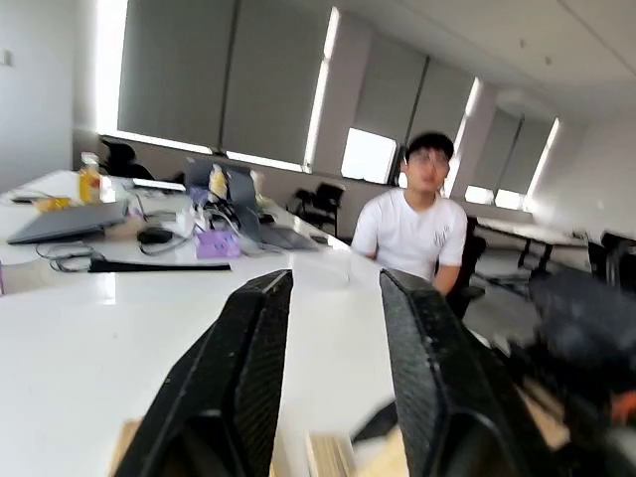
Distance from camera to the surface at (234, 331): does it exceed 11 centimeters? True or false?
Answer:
False
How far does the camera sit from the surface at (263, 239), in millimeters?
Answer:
1068 millimeters
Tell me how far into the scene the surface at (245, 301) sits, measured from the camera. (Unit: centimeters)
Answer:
7.2 centimeters
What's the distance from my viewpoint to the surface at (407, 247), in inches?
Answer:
52.5 inches
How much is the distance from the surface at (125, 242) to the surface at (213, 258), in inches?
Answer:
9.0 inches
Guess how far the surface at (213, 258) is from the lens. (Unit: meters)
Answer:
0.820 meters
